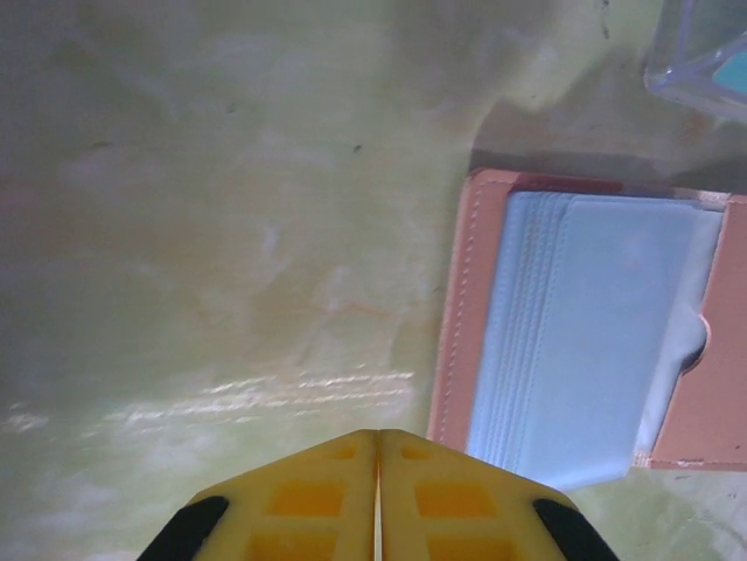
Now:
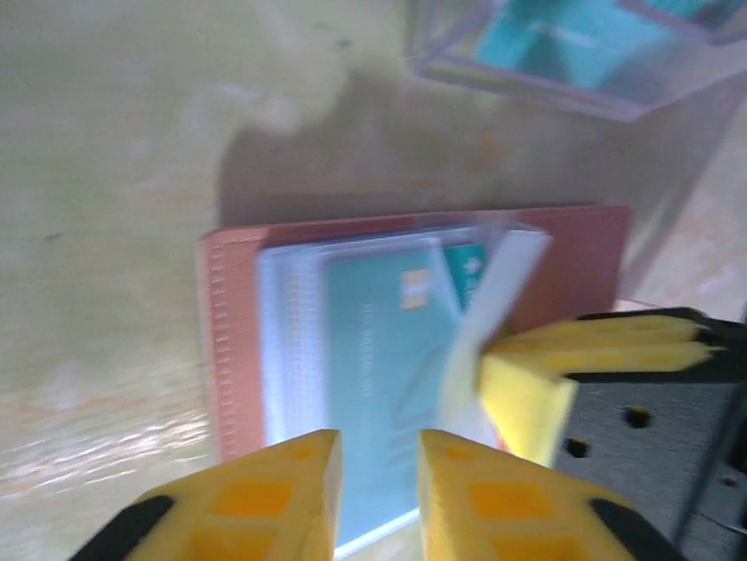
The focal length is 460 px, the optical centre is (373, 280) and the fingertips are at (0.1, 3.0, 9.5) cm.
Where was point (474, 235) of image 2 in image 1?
[681, 207]
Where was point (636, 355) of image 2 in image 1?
out of view
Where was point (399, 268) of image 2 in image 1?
[622, 227]
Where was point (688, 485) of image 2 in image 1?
out of view
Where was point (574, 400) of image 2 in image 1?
out of view
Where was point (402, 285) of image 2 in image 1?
[620, 244]
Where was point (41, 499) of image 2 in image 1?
[297, 389]
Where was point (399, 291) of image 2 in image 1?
[617, 249]
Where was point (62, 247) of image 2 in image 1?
[361, 157]
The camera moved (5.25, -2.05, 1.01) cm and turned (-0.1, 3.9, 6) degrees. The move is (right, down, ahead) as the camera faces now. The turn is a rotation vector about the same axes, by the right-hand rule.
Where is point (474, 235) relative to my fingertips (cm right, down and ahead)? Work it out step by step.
In image 1: (681, 207)
Lens distortion: small
Corrected for the turn = (681, 207) rotated by (0.1, -3.9, -6) degrees = (629, 180)
Shift in x = 629 - 474 = 155 px
Pixels from centre = 629 - 373 = 256 px
Depth = (focal length · move right - pixels from centre · move ahead) / shift = (460 · 5.25 - 256 · 1.01) / 155 = (2415 - 258.56) / 155 = 2156.44 / 155 = 13.9 cm
Right of the camera = (x - centre x) · depth / focal length = (474 - 373) · 13.9 / 460 = 3.1 cm
Down from the camera = (y - centre y) · depth / focal length = (235 - 280) · 13.9 / 460 = -1.4 cm
From the fingertips = (right, down, depth) - fingertips = (3.1, -1.4, 13.9) - (0.1, 3.0, 9.5) = (3.0, -4.4, 4.4) cm
Between the fingers? no
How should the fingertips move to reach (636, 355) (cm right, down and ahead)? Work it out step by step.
In image 1: out of view, so can't triangulate
Estimated depth ≈ 12.4 cm
Right of the camera = (x - centre x) · depth / focal length = (636 - 373) · 12.4 / 460 = 7.1 cm
Down from the camera = (y - centre y) · depth / focal length = (355 - 280) · 12.4 / 460 = 2.0 cm
From the fingertips = (right, down, depth) - fingertips = (7.1, 2.0, 12.4) - (0.1, 3.0, 9.5) = (7.0, -1.0, 2.9) cm
Between the fingers? no
